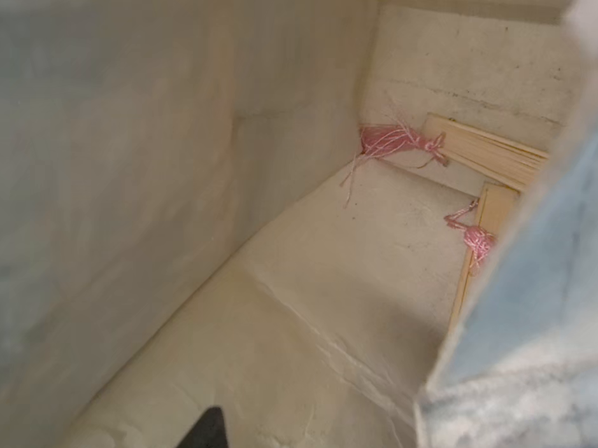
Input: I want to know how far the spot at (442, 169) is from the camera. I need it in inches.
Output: The range from the camera to the spot at (442, 169) is 12.2 inches.
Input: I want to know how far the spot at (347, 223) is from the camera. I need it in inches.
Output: The range from the camera to the spot at (347, 223) is 11.7 inches.
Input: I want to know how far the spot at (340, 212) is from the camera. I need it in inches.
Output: The range from the camera to the spot at (340, 212) is 12.0 inches.
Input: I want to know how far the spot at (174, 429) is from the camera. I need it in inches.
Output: The range from the camera to the spot at (174, 429) is 9.4 inches.
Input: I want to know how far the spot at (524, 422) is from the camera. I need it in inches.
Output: The range from the camera to the spot at (524, 422) is 2.9 inches.
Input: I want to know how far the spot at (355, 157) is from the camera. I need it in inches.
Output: The range from the camera to the spot at (355, 157) is 13.0 inches.
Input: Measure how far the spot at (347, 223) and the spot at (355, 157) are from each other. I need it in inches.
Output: The real-world distance between the spot at (347, 223) and the spot at (355, 157) is approximately 2.3 inches.
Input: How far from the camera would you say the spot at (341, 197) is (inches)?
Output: The camera depth at the spot at (341, 197) is 12.4 inches.
